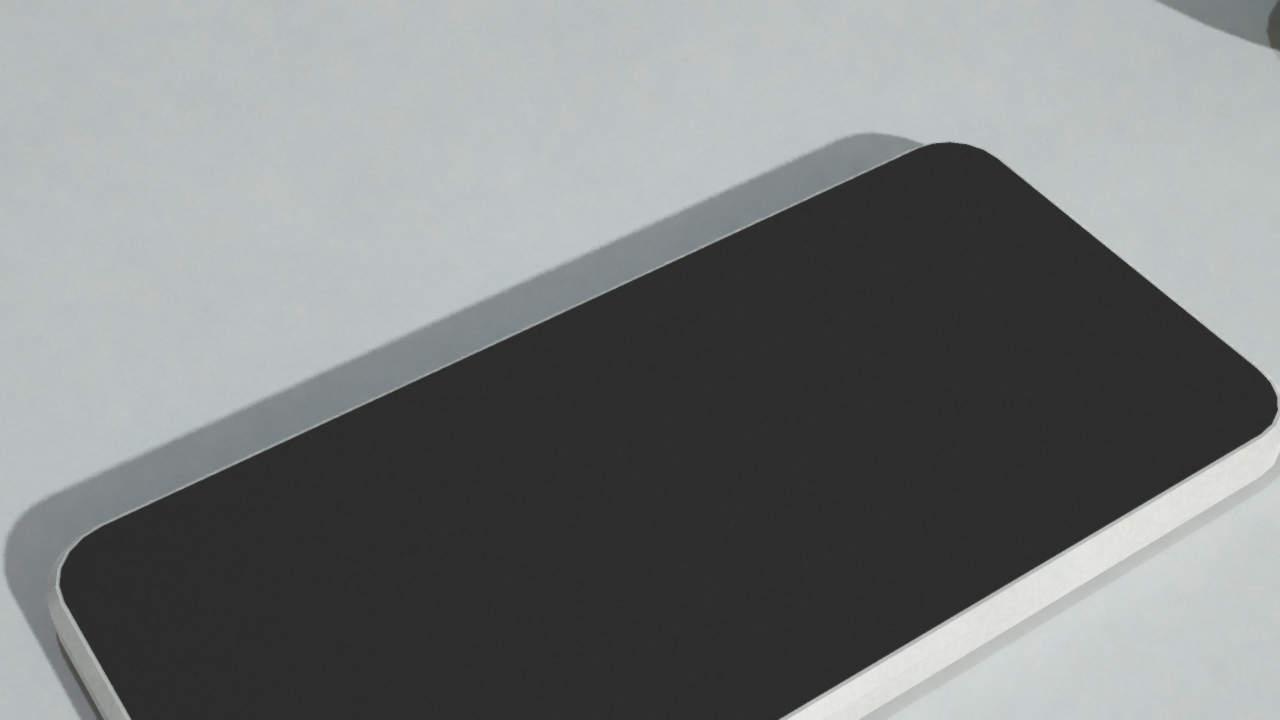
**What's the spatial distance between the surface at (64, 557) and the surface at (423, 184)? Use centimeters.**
8.7

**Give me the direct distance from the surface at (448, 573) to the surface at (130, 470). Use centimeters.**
5.1

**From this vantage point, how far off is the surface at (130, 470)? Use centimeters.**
25.1

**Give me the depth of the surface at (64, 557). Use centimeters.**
23.1

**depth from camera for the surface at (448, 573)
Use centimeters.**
22.9

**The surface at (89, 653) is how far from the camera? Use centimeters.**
22.1

